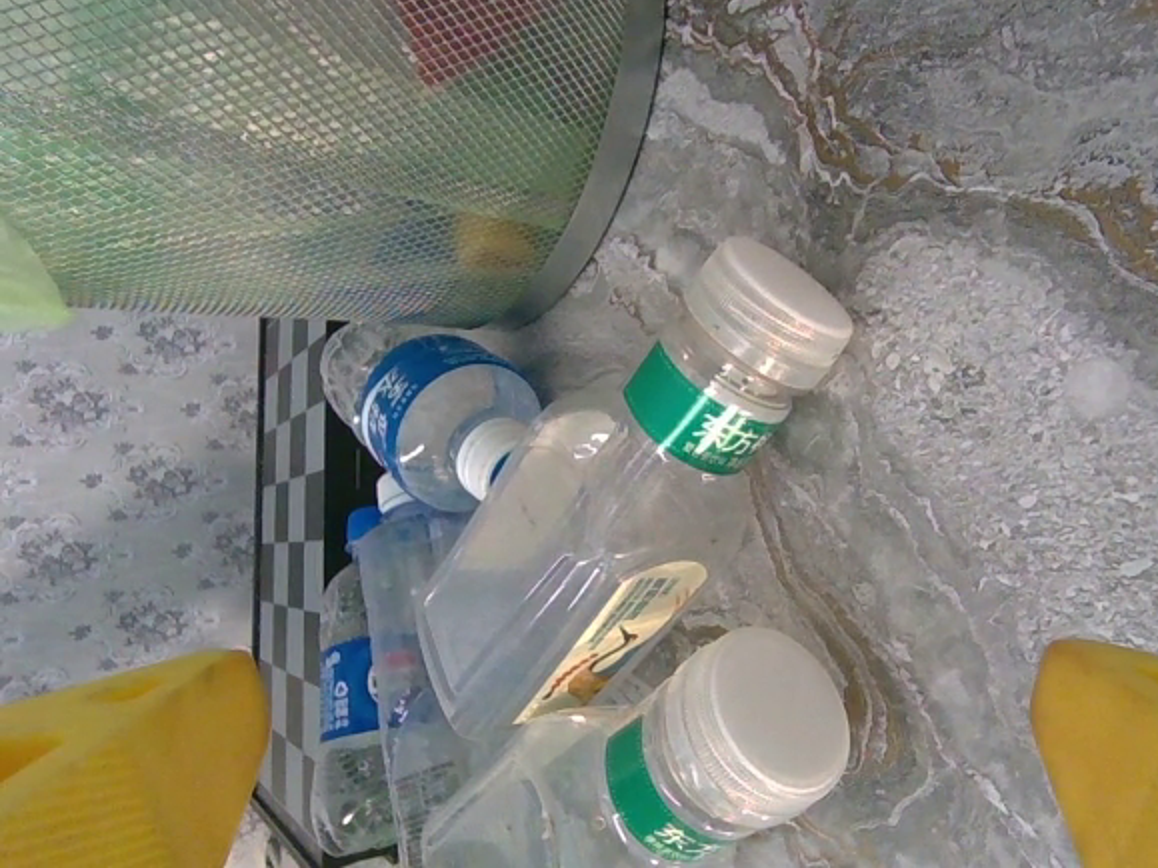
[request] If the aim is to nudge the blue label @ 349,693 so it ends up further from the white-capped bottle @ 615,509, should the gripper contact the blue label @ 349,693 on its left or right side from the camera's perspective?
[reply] Right.
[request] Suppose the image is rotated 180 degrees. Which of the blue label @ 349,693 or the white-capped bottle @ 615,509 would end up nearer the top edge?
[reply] The blue label.
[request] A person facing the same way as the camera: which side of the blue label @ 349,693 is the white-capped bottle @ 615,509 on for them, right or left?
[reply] Right.
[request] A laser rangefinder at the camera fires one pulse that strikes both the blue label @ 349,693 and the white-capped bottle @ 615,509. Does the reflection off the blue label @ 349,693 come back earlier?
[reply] No.
